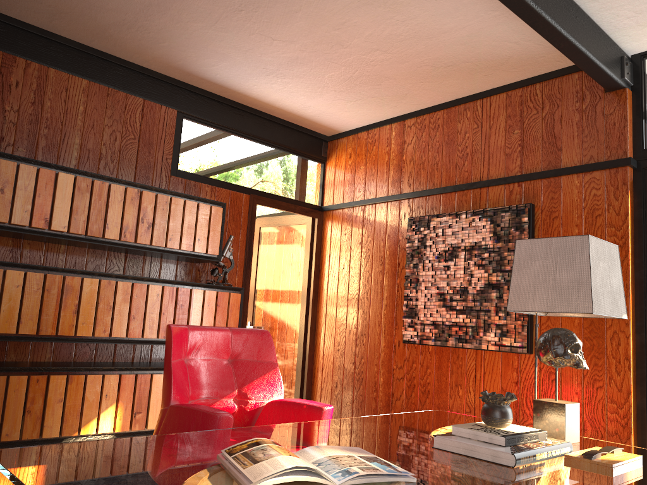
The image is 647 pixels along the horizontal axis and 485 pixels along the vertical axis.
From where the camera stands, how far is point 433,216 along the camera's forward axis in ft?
12.4

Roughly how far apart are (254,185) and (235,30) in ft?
4.48

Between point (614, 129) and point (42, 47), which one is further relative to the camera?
point (42, 47)

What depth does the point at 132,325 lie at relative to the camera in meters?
3.18

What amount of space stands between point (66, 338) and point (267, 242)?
2239 mm

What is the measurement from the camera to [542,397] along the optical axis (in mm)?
3111

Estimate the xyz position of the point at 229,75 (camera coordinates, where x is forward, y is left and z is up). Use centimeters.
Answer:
(369, 62, 110)

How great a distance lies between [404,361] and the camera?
3.84m

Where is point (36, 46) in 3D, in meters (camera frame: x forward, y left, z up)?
(3.22, 1.65, 1.13)

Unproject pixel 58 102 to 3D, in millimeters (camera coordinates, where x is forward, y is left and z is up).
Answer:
(3288, 1555, 821)

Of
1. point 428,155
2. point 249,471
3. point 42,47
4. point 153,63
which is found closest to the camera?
point 249,471

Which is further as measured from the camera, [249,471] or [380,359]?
[380,359]

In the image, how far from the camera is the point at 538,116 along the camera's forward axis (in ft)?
11.1

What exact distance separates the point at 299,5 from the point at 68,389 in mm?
2306

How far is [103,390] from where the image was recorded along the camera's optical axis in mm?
3051

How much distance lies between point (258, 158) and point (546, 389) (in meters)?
2.55

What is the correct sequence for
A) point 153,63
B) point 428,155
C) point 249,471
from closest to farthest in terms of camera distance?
point 249,471 → point 153,63 → point 428,155

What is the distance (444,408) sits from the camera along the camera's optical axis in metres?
3.56

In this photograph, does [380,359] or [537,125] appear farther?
[380,359]

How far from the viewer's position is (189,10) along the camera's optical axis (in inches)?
116

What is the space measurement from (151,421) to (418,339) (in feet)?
5.69

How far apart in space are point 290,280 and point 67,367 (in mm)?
2109

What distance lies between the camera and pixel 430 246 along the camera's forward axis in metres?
3.75
